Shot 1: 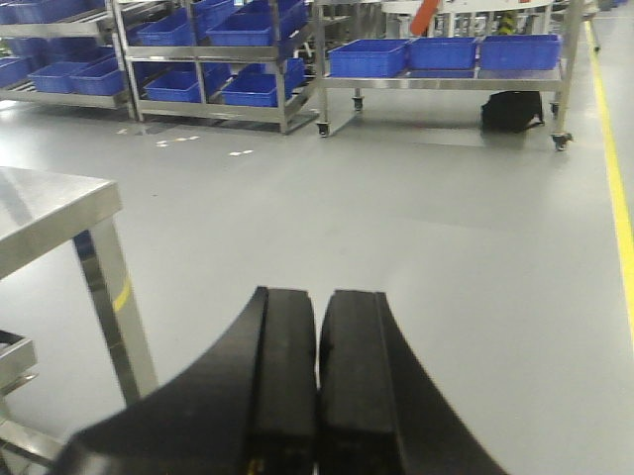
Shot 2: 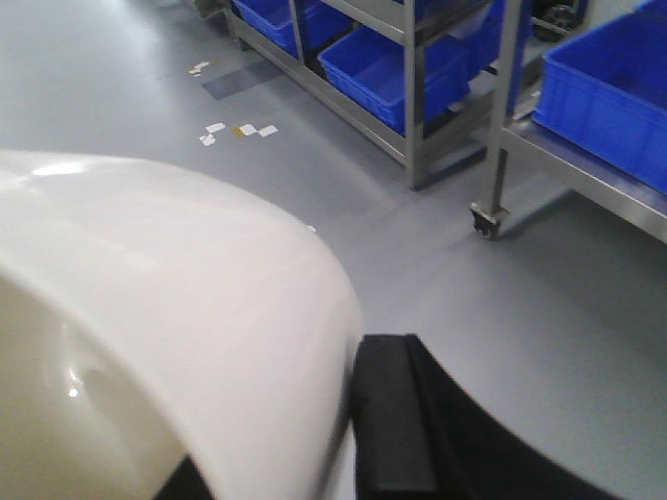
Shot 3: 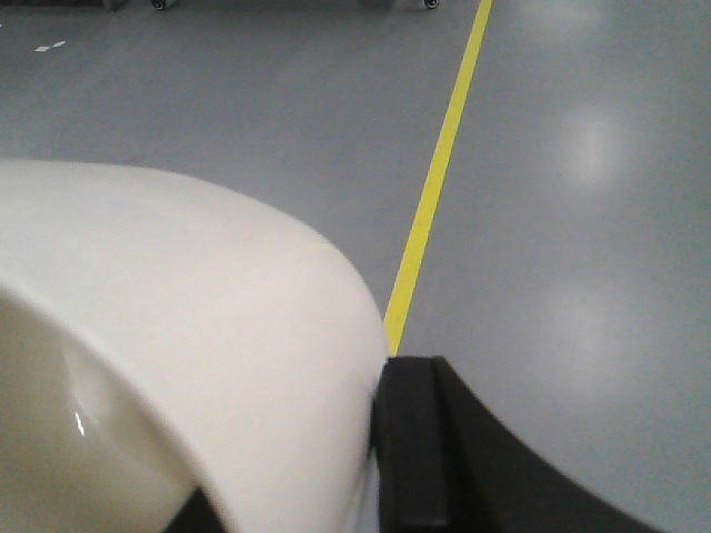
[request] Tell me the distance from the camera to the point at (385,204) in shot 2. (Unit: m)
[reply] 1.67
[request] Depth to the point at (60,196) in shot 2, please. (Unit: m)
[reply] 0.10
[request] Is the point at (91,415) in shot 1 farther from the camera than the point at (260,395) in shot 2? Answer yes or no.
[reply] yes
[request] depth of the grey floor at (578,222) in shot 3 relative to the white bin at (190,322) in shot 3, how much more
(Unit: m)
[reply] 1.47
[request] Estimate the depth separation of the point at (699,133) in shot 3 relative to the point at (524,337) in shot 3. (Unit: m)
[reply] 0.45
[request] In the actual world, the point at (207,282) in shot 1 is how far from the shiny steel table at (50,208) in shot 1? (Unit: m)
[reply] 1.22
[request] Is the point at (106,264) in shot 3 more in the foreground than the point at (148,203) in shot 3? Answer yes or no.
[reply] yes
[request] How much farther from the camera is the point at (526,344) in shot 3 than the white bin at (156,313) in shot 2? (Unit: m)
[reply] 1.21
